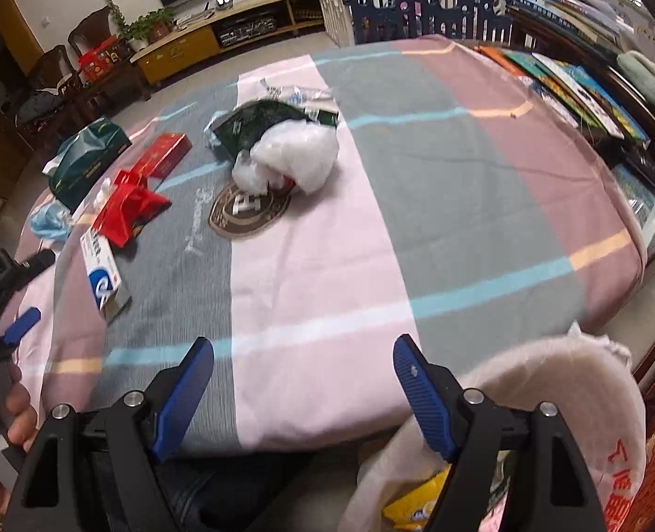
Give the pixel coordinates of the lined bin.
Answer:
(589, 397)

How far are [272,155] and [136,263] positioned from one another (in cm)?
17.9

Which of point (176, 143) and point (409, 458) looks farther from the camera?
point (176, 143)

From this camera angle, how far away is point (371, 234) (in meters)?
0.219

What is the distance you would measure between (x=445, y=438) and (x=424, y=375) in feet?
0.086

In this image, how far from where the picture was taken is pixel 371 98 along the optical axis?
30.9 cm

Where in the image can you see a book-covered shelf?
[589, 89]

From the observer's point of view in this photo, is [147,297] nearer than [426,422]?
No

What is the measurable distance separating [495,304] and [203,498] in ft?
0.926

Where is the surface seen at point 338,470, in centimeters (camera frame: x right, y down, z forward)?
(2.5, 33.6, 38.5)

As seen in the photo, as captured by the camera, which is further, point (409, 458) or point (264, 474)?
point (264, 474)

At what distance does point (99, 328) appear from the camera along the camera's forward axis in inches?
8.53

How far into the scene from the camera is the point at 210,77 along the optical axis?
5.037 ft

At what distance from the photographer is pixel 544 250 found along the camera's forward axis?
189 mm

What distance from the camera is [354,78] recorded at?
340 mm

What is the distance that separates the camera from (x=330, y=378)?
17.5 centimetres

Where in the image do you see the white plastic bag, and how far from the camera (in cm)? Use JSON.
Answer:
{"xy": [298, 154], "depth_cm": 20.5}

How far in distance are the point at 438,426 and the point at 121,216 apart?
31.3cm

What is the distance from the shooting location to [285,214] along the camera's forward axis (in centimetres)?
24.1

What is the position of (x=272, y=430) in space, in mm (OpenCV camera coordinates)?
(-34, 108, 163)
